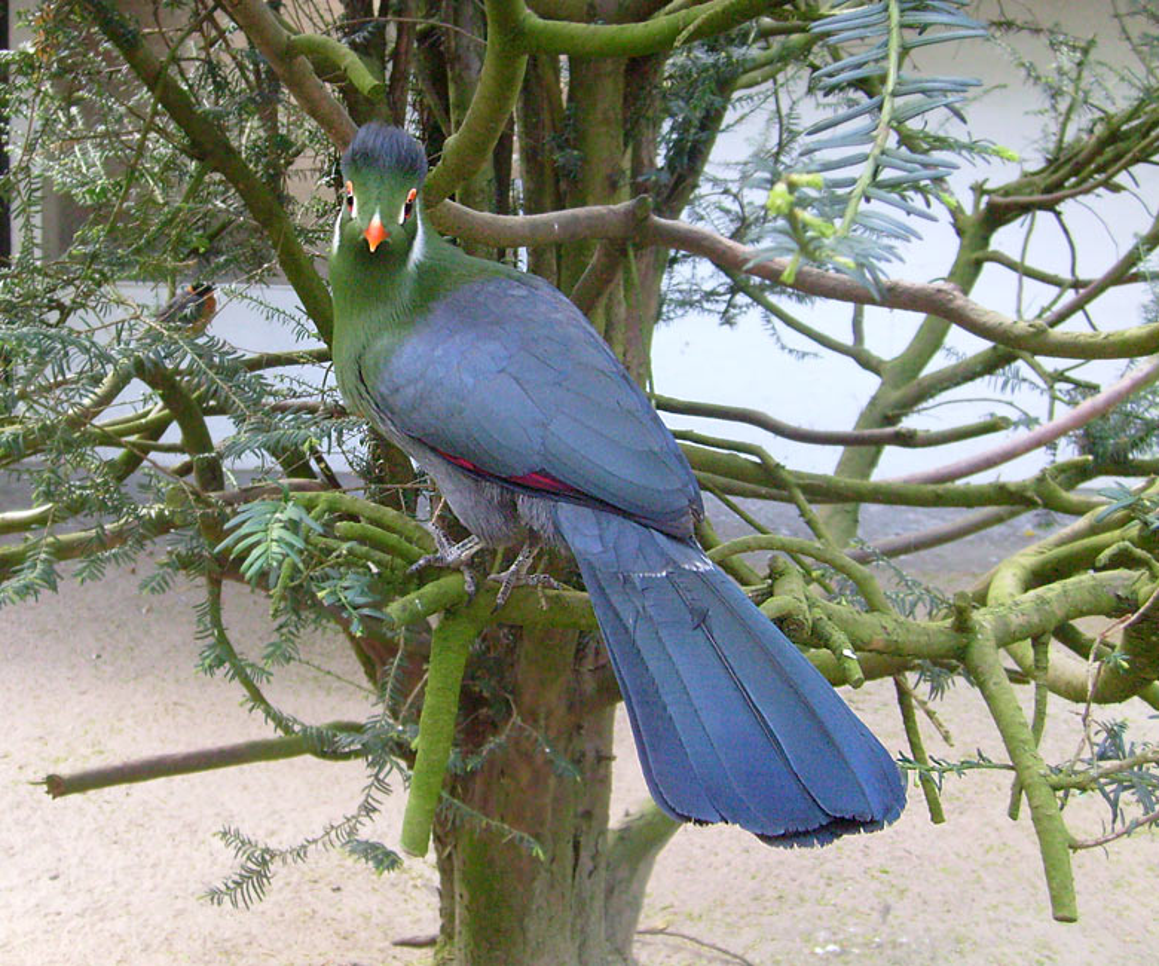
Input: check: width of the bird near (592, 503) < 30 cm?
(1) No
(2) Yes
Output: 2
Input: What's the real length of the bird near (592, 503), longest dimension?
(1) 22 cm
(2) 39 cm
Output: 2
